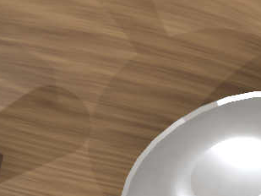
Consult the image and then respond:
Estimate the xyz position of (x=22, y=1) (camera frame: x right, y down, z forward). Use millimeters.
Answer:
(-73, -66, 161)

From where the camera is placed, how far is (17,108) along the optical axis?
19.0cm

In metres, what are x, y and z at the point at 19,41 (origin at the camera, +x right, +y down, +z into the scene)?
(-0.077, -0.040, 0.171)

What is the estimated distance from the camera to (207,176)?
19.4 centimetres

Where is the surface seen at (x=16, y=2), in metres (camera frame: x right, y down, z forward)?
(-0.078, -0.066, 0.161)

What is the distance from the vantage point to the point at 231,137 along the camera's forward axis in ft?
0.59

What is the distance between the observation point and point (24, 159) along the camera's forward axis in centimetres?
20.6

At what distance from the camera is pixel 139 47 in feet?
0.55

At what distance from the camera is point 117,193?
21.2cm

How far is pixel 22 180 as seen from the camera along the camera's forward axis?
0.21 meters

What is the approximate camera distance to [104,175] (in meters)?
0.21

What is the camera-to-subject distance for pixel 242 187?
196mm
